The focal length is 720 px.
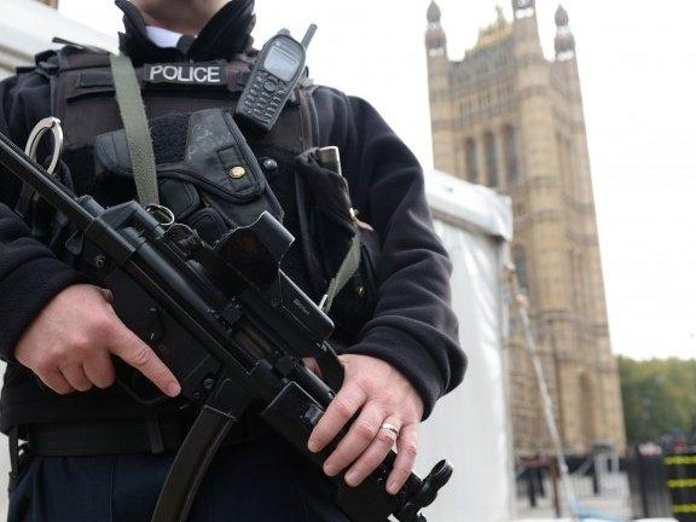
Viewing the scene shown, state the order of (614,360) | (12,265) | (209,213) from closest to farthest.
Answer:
1. (12,265)
2. (209,213)
3. (614,360)

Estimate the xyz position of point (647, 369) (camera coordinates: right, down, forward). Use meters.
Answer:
(24.55, 8.89, 60.32)

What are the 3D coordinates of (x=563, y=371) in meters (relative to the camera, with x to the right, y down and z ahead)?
(14.17, 7.27, 48.05)

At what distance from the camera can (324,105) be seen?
4.47 ft

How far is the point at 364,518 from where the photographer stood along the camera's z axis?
1011 mm

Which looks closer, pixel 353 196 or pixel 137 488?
pixel 137 488

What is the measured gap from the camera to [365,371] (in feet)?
3.35

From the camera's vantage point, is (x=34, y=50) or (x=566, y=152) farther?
(x=566, y=152)

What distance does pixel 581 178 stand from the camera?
54.5 m

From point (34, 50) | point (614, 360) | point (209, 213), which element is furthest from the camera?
point (614, 360)

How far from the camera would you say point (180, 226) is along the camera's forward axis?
0.98 metres

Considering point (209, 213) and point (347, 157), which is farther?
point (347, 157)

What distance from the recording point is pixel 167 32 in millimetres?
1311

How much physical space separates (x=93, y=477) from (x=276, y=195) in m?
0.51

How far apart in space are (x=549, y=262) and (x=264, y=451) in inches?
1968

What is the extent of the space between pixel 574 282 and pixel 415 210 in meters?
52.7

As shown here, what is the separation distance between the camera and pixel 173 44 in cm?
130

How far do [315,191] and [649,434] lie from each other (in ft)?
199

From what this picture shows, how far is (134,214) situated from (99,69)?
0.36 metres

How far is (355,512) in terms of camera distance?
1.01 m

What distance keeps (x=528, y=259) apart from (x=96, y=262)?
169ft

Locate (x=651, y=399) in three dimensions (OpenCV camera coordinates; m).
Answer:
(23.99, 10.93, 58.02)

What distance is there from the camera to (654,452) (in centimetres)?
915
